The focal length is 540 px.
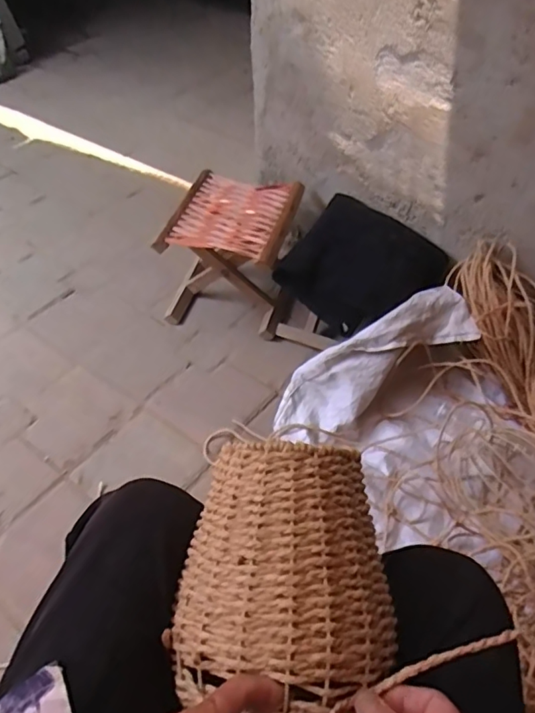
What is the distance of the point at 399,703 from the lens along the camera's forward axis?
355mm

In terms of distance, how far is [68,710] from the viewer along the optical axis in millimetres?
338

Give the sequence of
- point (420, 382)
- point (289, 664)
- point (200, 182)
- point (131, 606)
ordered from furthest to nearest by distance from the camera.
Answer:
point (200, 182) > point (420, 382) > point (131, 606) > point (289, 664)

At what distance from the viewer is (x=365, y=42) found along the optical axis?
1.05 m

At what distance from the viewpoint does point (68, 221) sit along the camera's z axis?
1.60m

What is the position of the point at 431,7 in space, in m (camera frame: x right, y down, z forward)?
(0.287, -0.612, 0.939)

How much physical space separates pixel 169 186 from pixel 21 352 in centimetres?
77.6

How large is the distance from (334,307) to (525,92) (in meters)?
0.50

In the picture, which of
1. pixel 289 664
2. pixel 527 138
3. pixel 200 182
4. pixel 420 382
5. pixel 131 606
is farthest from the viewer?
pixel 200 182

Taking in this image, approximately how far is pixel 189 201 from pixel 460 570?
3.408 ft

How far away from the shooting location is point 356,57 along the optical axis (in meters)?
1.08

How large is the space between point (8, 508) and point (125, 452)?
224 mm

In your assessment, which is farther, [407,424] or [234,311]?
[234,311]

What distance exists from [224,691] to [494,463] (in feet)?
2.70

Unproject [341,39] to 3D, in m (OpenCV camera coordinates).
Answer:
(0.148, -0.634, 1.074)

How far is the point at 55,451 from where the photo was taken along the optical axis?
3.428ft

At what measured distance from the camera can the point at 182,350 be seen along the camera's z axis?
1247mm

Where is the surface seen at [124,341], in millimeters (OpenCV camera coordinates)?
(-340, -36, 1276)

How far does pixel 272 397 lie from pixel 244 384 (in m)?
0.07

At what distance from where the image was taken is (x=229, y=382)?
46.70 inches

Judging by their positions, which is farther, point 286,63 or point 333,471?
point 286,63

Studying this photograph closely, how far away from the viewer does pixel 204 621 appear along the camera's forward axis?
372 mm
